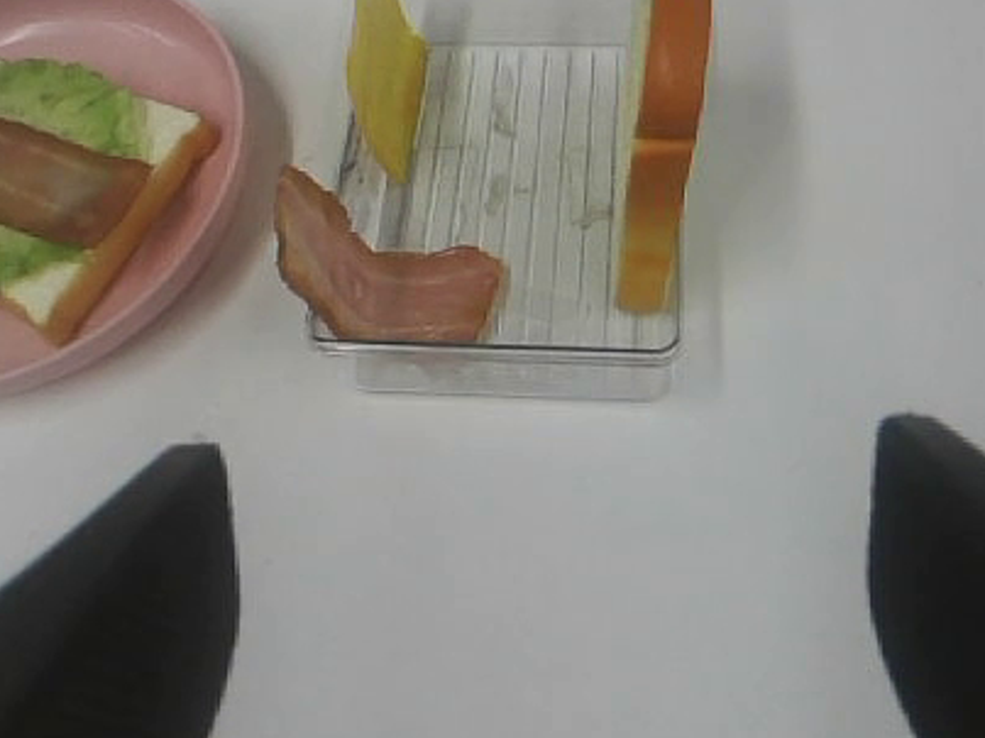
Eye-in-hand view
**how far is the bread slice seen at [670, 28] away from the gripper tips
(in inches)**
11

**Robot, how far are your fingertips from the tray seen at [519, 150]? (in inches)**
16

